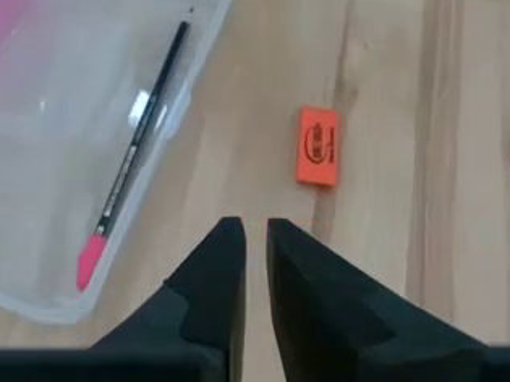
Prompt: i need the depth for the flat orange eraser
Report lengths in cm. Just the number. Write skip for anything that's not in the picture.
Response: 26.9

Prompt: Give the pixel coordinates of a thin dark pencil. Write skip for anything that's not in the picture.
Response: x=136, y=151

